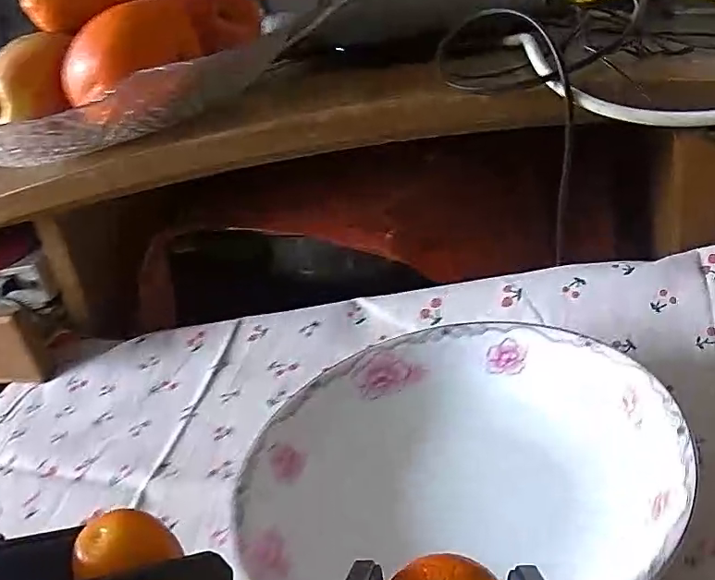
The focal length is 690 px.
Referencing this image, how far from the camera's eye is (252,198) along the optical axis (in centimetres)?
51.0

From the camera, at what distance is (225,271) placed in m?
0.506

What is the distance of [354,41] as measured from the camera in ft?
1.507

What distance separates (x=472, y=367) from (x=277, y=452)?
0.101 meters

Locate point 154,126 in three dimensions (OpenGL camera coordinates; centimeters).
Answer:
(-12.4, 10.2, -40.0)

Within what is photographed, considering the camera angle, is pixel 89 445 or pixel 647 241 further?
pixel 647 241

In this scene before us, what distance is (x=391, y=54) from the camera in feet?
1.480

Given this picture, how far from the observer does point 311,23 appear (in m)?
0.495

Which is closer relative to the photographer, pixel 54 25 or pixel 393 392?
pixel 393 392

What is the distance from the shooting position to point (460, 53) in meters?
0.419

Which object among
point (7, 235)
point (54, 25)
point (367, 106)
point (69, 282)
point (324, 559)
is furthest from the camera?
point (7, 235)

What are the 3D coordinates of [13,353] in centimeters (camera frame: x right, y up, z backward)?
(-24.9, -3.5, -45.3)

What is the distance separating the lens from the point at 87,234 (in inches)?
18.93

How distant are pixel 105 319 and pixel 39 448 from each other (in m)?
0.131

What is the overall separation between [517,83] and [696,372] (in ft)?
0.556

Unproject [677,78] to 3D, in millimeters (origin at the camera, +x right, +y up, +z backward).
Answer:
(161, 118, -322)

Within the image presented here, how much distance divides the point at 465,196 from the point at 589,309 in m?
0.148

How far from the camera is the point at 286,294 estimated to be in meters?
0.518

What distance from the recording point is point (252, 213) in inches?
19.38

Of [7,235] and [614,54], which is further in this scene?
[7,235]

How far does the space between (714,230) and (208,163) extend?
0.285 meters

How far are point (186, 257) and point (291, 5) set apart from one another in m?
0.356

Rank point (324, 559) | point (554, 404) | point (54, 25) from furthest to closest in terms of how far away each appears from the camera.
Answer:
point (54, 25)
point (554, 404)
point (324, 559)
